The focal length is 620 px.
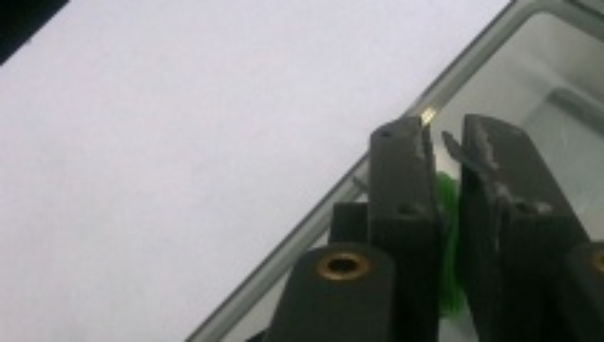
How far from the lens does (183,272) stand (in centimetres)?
21.2

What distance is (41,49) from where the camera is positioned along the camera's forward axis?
0.31m

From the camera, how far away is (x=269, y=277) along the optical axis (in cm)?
14.4

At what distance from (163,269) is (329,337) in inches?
6.40

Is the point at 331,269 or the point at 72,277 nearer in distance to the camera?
the point at 331,269

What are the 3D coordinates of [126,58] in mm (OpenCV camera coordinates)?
(-72, -47, 277)

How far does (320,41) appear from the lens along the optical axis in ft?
0.75

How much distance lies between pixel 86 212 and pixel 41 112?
2.61 inches

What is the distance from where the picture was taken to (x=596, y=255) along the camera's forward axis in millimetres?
71

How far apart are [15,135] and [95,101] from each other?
0.142 feet

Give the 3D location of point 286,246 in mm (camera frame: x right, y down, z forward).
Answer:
(-3, 18, 145)

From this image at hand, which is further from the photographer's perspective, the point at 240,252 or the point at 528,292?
the point at 240,252

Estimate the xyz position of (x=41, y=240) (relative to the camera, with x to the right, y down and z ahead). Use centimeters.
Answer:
(-9.7, 2.7, 25.2)

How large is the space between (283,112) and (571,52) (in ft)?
0.32

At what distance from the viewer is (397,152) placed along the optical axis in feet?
0.32

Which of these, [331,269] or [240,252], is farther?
[240,252]

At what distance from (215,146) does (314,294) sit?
0.17 meters

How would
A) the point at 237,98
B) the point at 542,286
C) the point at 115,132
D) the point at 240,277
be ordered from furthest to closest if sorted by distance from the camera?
1. the point at 115,132
2. the point at 237,98
3. the point at 240,277
4. the point at 542,286

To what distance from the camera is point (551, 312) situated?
76 millimetres

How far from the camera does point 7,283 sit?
0.822ft

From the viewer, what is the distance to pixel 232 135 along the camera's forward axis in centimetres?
22.8

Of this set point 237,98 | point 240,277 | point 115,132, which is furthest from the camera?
point 115,132
